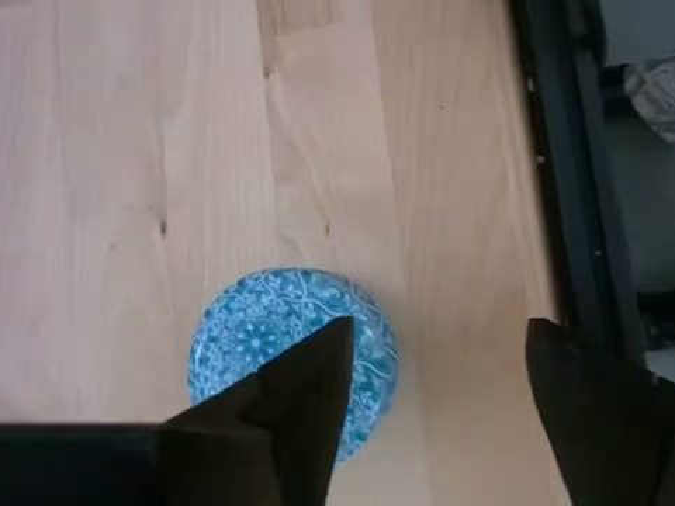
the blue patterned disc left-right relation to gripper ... left
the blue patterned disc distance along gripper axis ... 2.4 cm
